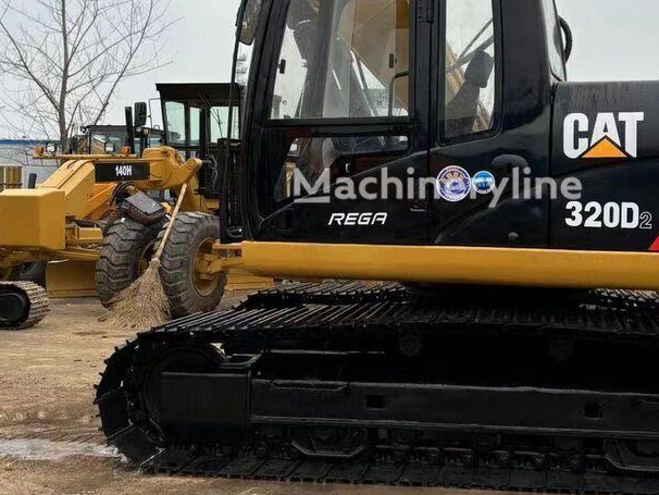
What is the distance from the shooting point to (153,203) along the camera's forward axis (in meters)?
11.3

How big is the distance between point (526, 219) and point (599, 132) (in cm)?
54

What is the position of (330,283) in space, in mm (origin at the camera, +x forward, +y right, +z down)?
(6295, 13, 233)

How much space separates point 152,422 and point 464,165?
7.28 ft

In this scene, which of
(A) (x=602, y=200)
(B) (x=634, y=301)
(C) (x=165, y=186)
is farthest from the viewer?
(C) (x=165, y=186)

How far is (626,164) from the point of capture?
13.9 ft

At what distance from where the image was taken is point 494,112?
4.40 metres

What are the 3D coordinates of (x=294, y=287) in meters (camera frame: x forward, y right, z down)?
(6.08, -0.22, 0.25)

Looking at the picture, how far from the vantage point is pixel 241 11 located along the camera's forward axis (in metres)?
4.80

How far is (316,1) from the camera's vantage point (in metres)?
4.70

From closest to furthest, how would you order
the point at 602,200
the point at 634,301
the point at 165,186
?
the point at 602,200, the point at 634,301, the point at 165,186

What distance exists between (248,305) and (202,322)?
69 cm

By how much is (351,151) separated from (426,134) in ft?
1.30

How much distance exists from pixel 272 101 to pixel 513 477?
88.6 inches

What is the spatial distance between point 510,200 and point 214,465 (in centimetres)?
211

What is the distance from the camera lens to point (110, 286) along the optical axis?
10.8 metres

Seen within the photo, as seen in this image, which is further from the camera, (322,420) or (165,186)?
(165,186)

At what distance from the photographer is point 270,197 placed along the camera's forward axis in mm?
4780

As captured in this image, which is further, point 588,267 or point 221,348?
point 221,348

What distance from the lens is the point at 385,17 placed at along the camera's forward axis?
460cm

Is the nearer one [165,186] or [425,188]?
[425,188]

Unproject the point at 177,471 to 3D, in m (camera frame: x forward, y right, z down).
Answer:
(5.06, -0.77, 1.16)

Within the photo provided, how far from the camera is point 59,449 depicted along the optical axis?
18.5ft
